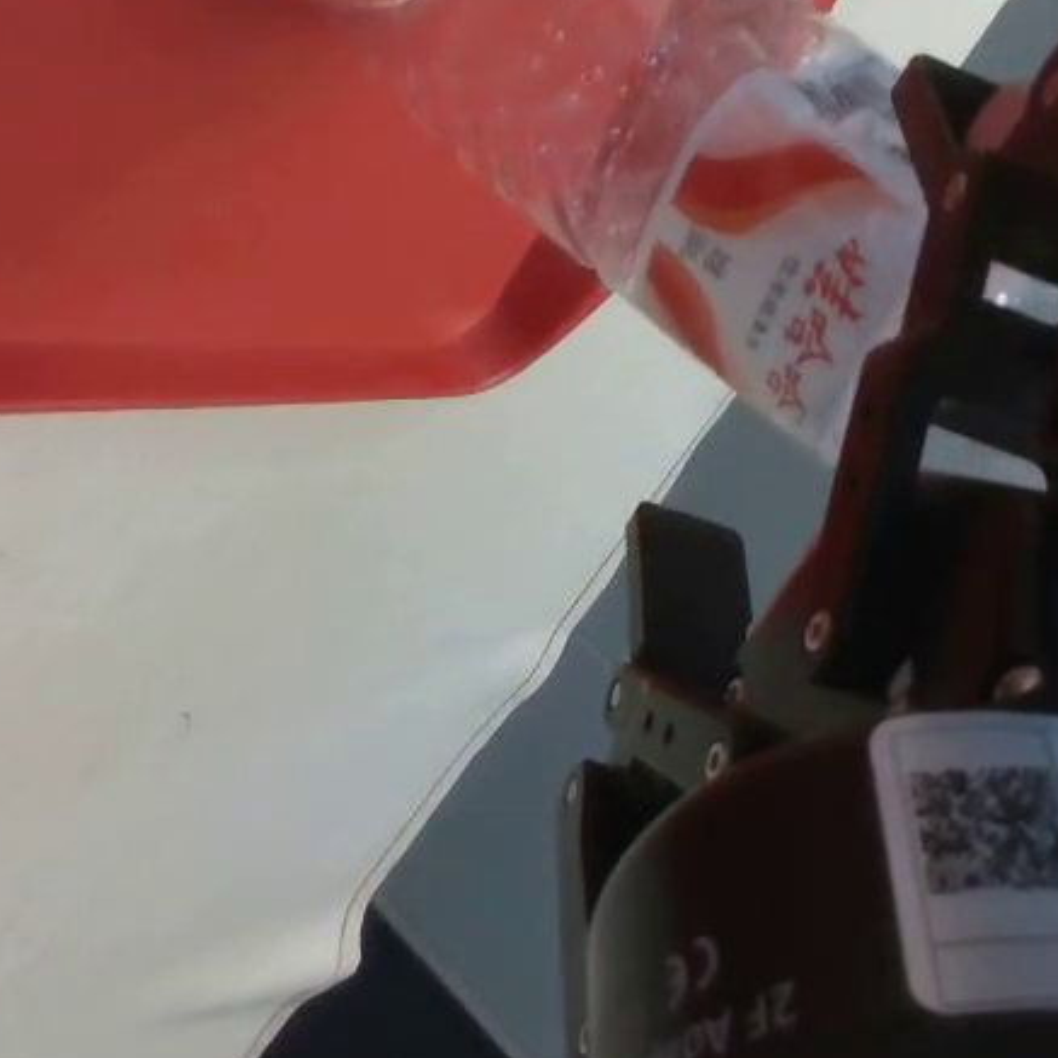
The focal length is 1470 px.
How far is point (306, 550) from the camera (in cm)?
49.7
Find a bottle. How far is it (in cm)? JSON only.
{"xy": [645, 85], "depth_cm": 26.5}
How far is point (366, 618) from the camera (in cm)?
57.2
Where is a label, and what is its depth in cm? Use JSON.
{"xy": [790, 221], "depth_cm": 25.3}
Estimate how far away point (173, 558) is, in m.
0.440
